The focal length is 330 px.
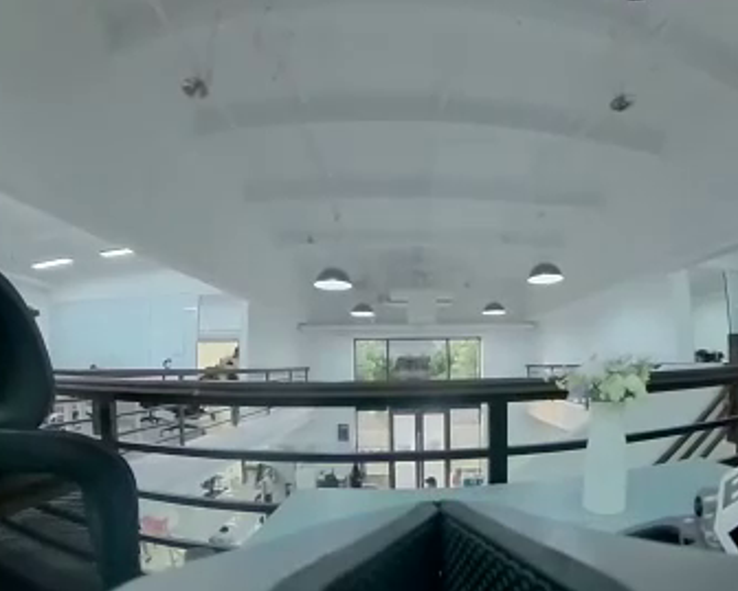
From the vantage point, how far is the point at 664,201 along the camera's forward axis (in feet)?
10.113

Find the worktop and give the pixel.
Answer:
(378, 510)

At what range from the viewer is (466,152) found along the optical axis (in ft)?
12.688

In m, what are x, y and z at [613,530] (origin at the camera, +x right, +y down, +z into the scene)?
(0.429, 0.423, 0.397)

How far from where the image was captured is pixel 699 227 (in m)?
2.548

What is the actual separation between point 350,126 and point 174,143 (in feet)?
6.231

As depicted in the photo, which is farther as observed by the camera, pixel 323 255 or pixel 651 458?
pixel 323 255

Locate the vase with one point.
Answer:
(609,455)

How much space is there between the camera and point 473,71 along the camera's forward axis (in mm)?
2729

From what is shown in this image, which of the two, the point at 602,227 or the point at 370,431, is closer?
the point at 602,227

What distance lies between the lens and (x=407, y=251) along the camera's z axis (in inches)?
247.65

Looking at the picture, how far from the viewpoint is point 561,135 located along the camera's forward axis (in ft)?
10.527

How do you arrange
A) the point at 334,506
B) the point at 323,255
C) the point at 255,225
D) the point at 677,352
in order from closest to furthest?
the point at 334,506 → the point at 677,352 → the point at 255,225 → the point at 323,255

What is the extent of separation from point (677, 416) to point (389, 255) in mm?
5368

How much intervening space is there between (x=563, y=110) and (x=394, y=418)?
7.237 m

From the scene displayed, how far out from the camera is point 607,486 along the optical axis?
0.474 meters

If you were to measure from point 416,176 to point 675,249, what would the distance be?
3.504 metres

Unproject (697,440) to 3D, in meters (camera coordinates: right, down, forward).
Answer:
(3.075, 1.325, 1.973)

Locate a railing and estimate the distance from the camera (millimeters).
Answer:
(378, 394), 957 millimeters

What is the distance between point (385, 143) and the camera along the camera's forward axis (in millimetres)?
3858
